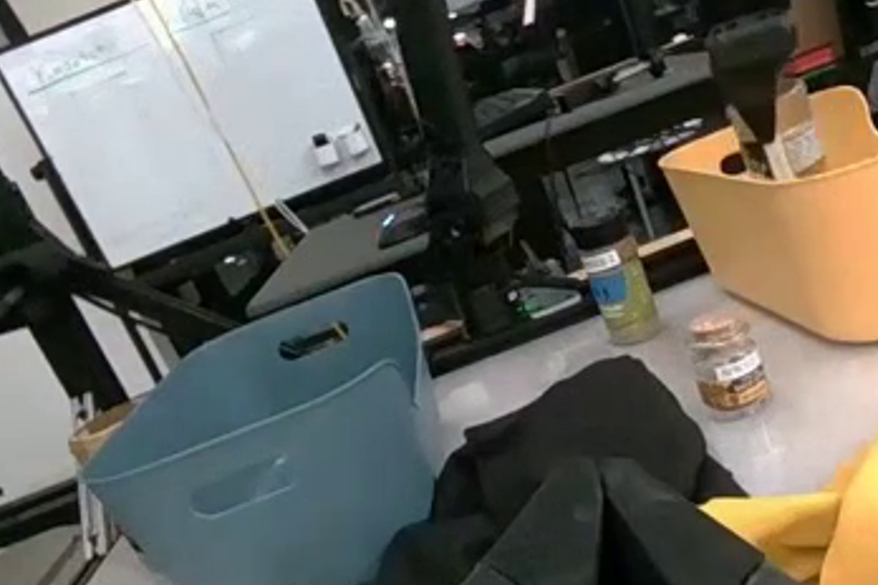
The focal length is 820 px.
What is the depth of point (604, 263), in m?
0.647
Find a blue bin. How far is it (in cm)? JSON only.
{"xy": [263, 475], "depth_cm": 46.8}
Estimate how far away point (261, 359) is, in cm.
67.8
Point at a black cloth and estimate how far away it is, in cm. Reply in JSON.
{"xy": [604, 414], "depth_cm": 45.8}
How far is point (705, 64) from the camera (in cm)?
113.8
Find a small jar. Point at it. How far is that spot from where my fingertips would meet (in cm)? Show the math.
Where the fingertips would meet: at (608, 491), depth ~ 10.9 cm
Small jar: at (732, 384), depth ~ 49.7 cm
Ahead = object depth - fingertip depth = 49.7 - 10.9 = 38.8 cm
Right of the fingertips ~ 11.3 cm
Down from the fingertips ~ 0.1 cm
Distance = sqrt(ahead**2 + right**2 + down**2) = sqrt(38.8**2 + 11.3**2 + 0.1**2) = 40.4 cm
